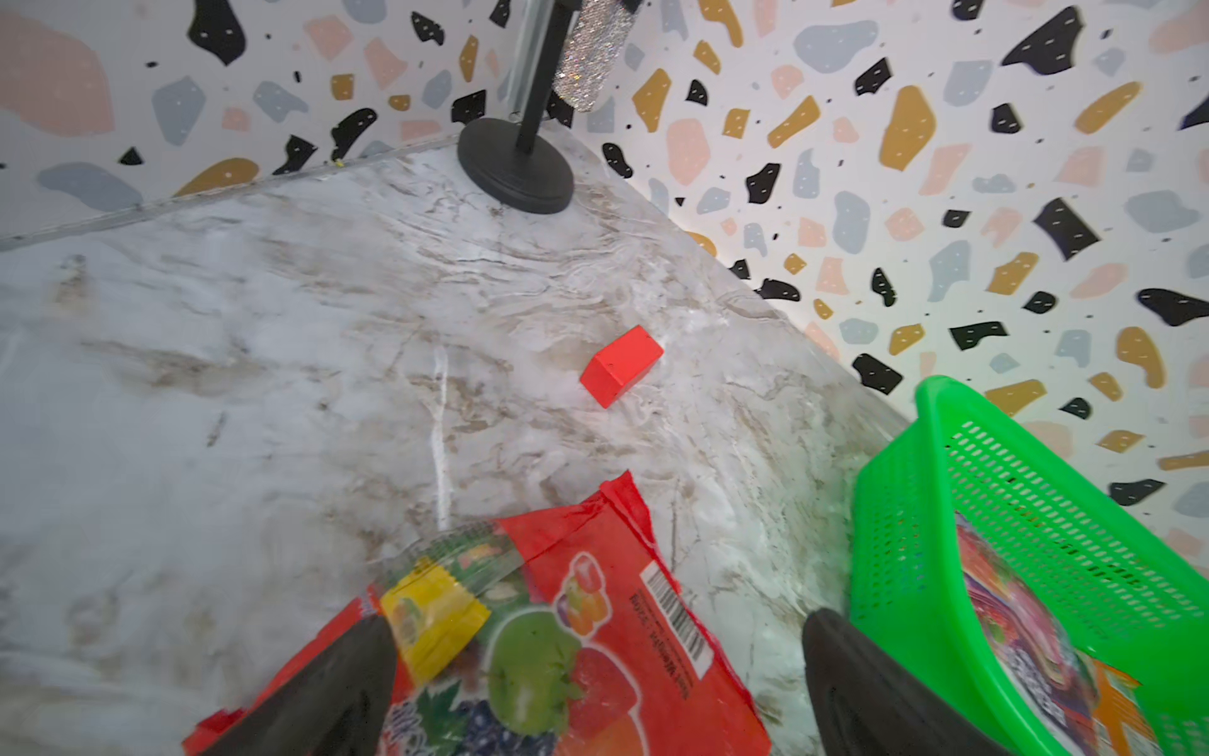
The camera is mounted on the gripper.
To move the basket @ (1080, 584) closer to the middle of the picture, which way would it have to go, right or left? Left
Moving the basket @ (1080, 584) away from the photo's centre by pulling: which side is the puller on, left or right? Right
